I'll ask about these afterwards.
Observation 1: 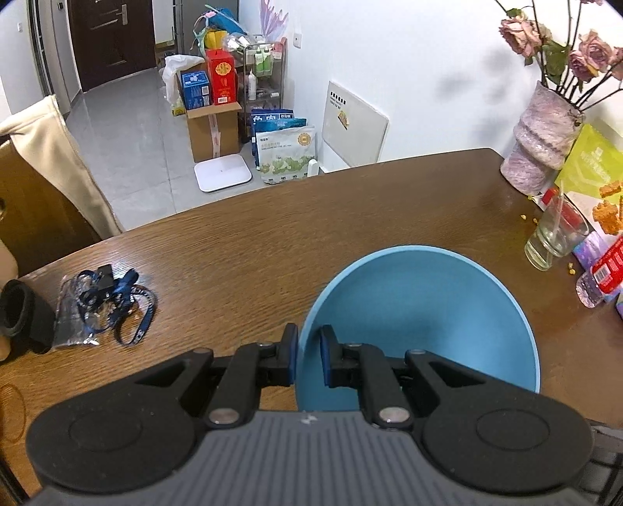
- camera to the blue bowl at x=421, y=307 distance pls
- 7.5 inches.
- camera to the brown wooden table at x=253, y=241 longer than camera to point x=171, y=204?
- No.
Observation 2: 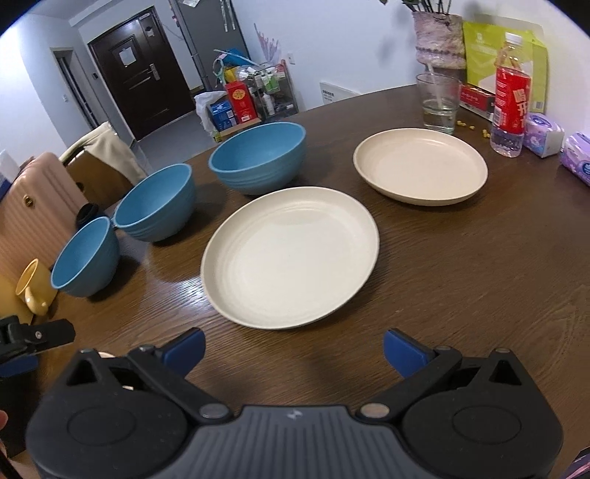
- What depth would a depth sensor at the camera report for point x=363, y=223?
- 11.5 inches.
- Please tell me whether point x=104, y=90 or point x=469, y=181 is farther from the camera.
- Point x=104, y=90.
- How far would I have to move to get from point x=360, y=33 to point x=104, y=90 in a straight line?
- 173.9 inches.
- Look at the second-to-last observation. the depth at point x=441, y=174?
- 19.3 inches.
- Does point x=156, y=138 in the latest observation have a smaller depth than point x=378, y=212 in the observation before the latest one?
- No.
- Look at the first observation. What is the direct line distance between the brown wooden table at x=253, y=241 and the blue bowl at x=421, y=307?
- 8.7 inches.
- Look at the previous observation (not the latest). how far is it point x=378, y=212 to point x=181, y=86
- 60.1 inches.
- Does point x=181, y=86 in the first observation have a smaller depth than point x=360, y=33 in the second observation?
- No.
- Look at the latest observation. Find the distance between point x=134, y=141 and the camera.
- 150.9 inches.
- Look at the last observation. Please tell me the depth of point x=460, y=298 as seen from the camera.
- 9.1 inches.
